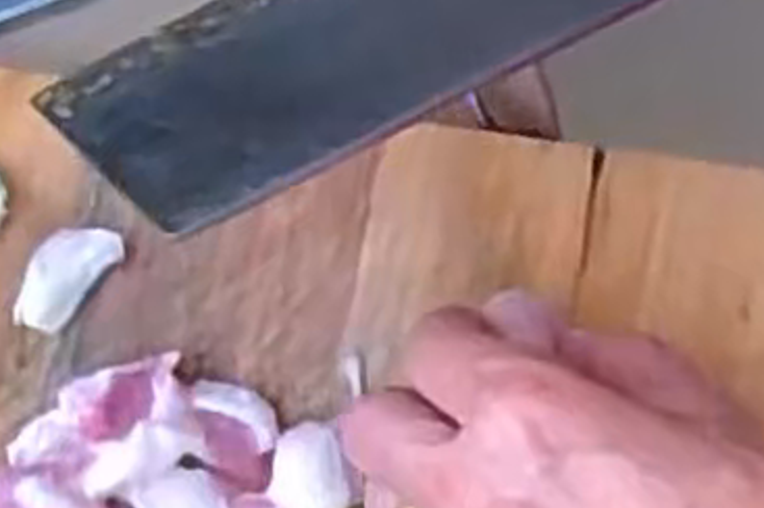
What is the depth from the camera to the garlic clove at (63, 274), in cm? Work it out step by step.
Opposite edges: (105, 228), (19, 325)
True span across the line of sight ≈ 3.6 cm
Span in pixels = sqrt((105 - 19)^2 + (325 - 228)^2) = 130 px
Focal length ≈ 1500 px
Distance = focal length * true span / span in pixels = 1500 * 3.6 / 130 = 41.5 cm
